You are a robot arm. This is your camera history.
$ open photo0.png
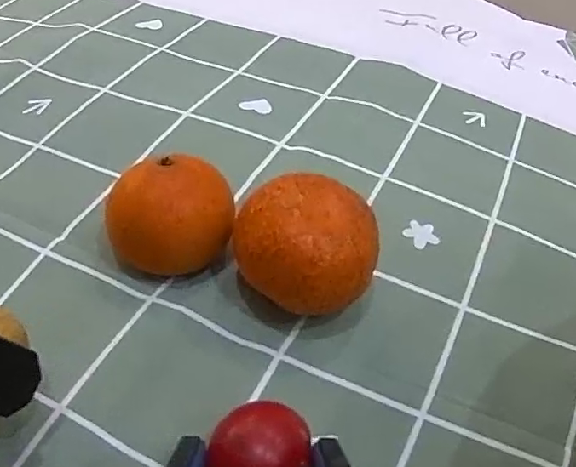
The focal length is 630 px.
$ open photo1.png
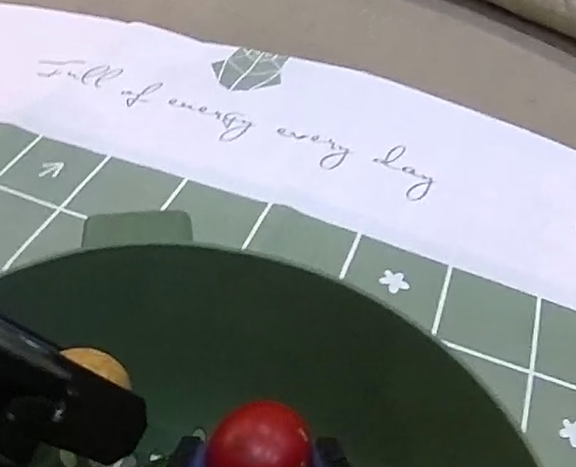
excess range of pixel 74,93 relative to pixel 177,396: 177 millimeters
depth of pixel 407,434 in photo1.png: 176 millimeters
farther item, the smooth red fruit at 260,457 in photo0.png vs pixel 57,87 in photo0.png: Pixel 57,87 in photo0.png
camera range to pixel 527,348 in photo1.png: 269 millimeters
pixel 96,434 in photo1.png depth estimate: 115 millimeters
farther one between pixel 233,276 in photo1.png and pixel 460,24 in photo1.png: Pixel 460,24 in photo1.png
